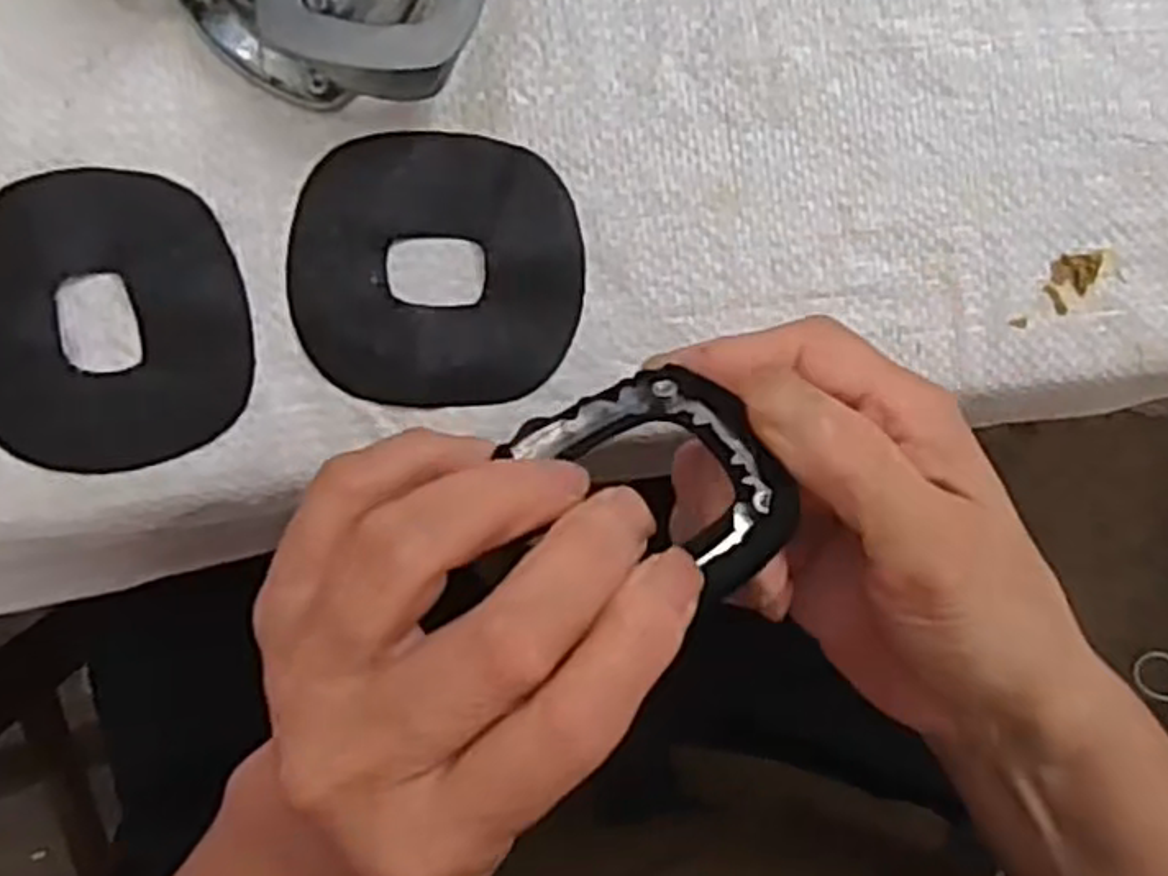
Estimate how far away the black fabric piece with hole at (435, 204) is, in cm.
29.8
